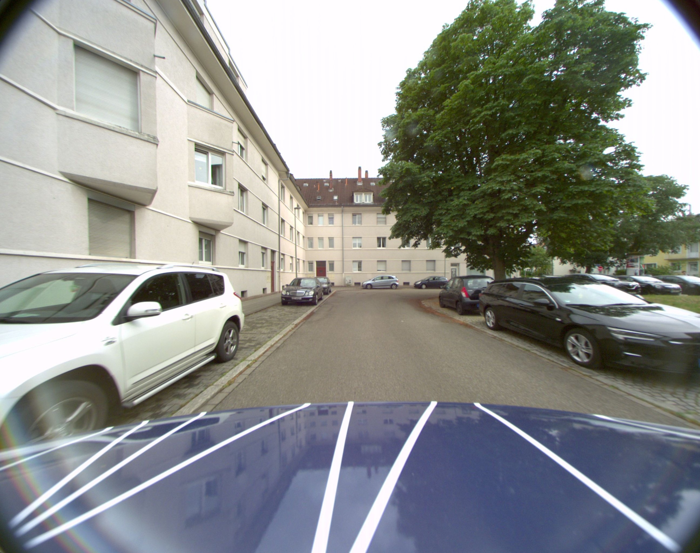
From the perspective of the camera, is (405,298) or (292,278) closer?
(405,298)

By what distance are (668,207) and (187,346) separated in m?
48.1

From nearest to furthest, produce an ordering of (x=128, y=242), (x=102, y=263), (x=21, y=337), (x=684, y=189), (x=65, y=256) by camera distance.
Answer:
1. (x=21, y=337)
2. (x=65, y=256)
3. (x=102, y=263)
4. (x=128, y=242)
5. (x=684, y=189)

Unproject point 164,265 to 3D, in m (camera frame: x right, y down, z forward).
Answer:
(-6.03, -0.44, 7.94)

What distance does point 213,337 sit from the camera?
392cm

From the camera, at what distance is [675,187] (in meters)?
28.8

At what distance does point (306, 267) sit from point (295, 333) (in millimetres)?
24766

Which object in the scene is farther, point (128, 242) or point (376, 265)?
point (376, 265)

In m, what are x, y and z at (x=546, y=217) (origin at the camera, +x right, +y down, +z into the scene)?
(8.90, -2.79, 11.20)

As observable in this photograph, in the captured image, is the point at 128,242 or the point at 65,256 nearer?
the point at 65,256

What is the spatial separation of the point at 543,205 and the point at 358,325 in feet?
34.6

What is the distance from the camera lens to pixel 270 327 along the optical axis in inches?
309

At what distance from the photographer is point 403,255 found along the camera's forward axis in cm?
3136

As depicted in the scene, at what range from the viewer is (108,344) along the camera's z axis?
231cm

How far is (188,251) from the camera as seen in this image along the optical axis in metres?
9.04

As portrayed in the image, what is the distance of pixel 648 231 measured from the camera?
3030 centimetres

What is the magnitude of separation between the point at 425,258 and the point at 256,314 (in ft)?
82.8

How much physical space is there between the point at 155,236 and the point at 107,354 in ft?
22.3

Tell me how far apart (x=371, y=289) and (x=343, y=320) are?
1859 cm

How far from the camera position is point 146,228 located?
23.7 ft

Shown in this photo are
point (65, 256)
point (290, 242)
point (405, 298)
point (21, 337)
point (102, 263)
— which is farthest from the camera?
point (290, 242)

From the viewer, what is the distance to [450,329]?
7876 millimetres

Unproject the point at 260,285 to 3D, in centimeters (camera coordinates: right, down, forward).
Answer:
(-590, 39, 1594)
